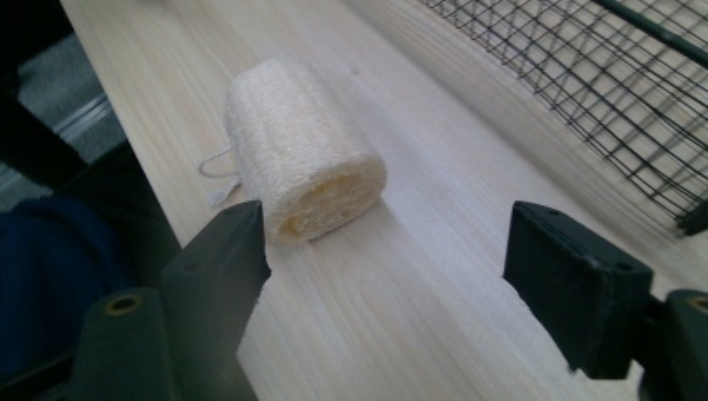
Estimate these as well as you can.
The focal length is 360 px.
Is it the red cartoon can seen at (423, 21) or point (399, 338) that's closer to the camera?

I can't tell, because I don't see any red cartoon can.

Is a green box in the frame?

no

